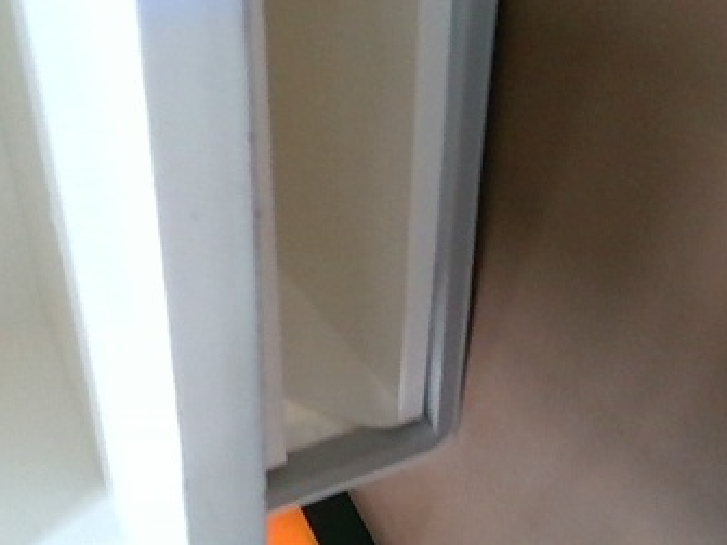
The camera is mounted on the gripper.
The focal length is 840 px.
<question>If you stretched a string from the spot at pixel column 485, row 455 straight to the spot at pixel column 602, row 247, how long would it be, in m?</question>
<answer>0.124</answer>
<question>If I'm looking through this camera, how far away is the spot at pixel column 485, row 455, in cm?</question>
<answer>35.9</answer>
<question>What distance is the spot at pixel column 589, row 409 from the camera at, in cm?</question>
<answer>29.4</answer>
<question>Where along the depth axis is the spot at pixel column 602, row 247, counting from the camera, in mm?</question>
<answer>272</answer>
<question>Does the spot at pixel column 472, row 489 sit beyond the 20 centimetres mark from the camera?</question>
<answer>yes</answer>
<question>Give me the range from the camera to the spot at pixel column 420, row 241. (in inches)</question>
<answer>12.9</answer>
